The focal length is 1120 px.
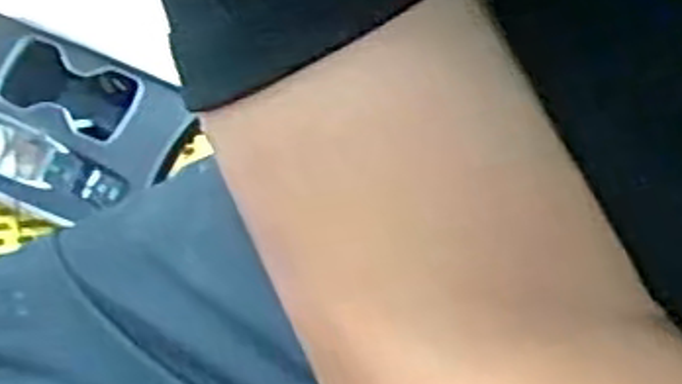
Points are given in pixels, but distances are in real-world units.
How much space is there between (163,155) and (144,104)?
0.086 metres

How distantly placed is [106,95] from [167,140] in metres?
0.122

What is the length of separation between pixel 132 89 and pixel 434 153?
126.5 cm

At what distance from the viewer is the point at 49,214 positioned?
4.614 ft

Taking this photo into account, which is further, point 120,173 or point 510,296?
point 120,173

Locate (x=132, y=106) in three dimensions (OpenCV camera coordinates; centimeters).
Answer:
(-26.3, -10.8, 144.5)

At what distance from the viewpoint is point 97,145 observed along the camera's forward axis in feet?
4.723

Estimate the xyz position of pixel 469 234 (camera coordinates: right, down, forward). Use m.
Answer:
(0.027, 0.009, 0.234)

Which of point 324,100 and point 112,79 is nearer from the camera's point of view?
point 324,100

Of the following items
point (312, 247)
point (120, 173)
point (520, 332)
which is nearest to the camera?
point (520, 332)

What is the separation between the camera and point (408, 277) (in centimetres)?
23.5

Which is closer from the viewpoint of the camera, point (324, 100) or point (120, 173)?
point (324, 100)

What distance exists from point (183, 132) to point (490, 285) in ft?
4.043

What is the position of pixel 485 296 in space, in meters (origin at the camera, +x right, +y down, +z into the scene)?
(0.030, 0.022, 0.231)

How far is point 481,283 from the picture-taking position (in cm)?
23.2

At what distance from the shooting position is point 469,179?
23.5 cm

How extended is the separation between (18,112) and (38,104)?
29 mm

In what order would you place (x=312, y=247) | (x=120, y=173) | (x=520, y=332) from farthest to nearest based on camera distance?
(x=120, y=173) → (x=312, y=247) → (x=520, y=332)

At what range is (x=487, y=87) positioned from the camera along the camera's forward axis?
23.6 cm

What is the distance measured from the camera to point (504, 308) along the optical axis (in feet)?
0.753

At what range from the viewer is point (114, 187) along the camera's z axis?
139.2cm

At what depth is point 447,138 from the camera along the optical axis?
9.27 inches
